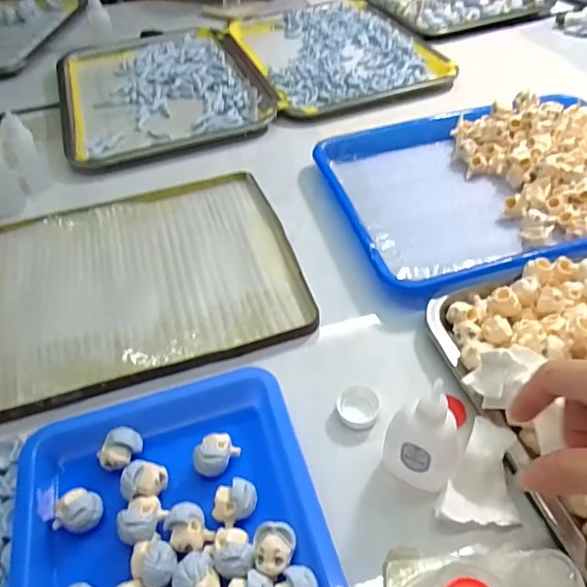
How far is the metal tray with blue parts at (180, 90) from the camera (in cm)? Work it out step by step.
Opposite edges: (62, 136), (274, 89)
Actual size ≈ 31.2 cm
Size in pixels = √((274 − 62)² + (136 − 89)²) = 217 px
Focal length ≈ 500 px
Distance = focal length × actual size / size in pixels = 500 × 31.2 / 217 = 71.9 cm
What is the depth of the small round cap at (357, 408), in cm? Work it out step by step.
Opposite edges: (357, 385), (357, 430)
Actual size ≈ 3.2 cm
Size in pixels = 430 − 385 = 45 px
Distance = focal length × actual size / size in pixels = 500 × 3.2 / 45 = 35.6 cm
